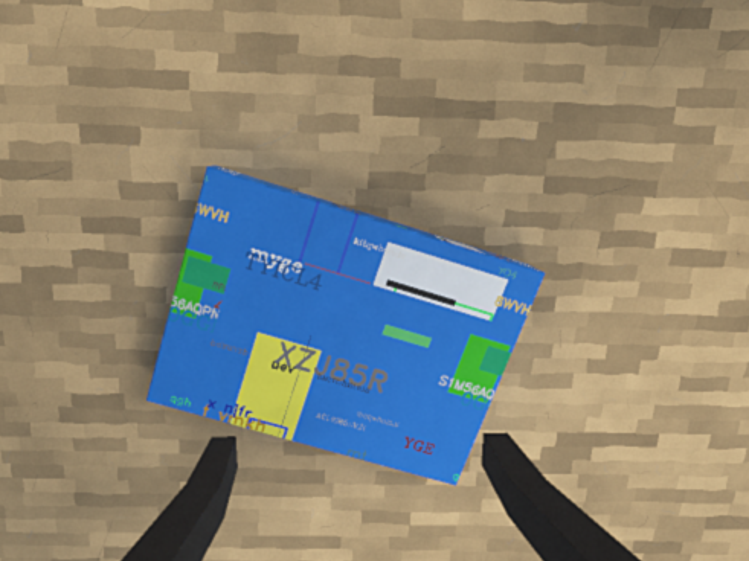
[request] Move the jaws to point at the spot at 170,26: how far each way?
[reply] 3 in to the left, 6 in up.
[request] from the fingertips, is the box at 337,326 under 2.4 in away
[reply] No.
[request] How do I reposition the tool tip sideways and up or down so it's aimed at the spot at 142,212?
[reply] 4 in to the left, 2 in up.
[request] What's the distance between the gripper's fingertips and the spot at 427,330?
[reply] 4 in.
